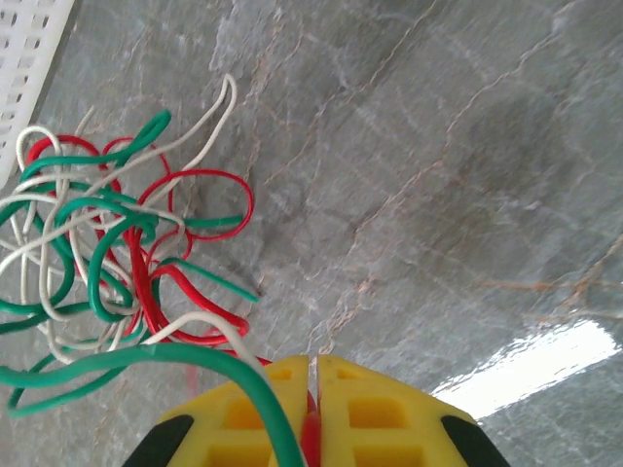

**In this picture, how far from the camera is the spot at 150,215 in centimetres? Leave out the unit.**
12.9

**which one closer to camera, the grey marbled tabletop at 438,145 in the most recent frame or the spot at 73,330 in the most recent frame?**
grey marbled tabletop at 438,145 in the most recent frame

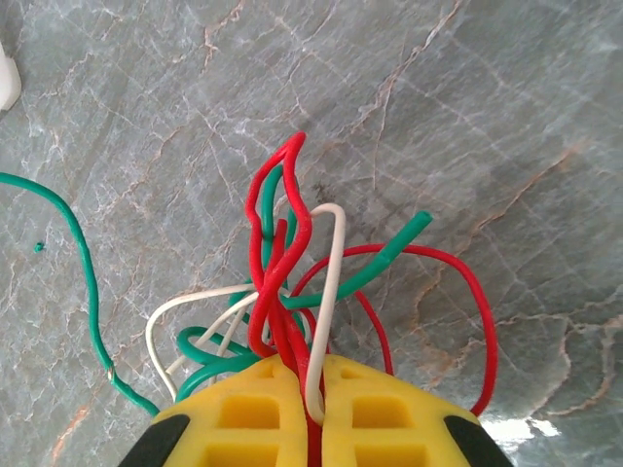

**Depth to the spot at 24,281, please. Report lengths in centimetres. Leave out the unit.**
21.8

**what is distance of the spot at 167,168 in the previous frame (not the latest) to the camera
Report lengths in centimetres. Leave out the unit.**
17.1

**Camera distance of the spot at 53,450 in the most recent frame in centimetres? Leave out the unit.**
21.5

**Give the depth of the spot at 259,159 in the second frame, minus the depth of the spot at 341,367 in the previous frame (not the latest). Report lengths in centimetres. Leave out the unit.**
5.3

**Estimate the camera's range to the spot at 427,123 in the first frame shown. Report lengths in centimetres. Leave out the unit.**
12.1

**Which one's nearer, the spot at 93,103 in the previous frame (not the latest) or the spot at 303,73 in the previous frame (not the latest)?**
spot at 303,73 in the previous frame (not the latest)

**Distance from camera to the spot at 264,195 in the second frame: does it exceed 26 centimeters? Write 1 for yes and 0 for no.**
0

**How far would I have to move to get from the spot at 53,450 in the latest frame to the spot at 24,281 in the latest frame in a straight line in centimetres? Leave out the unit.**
9.7

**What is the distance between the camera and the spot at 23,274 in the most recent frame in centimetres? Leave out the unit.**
21.9

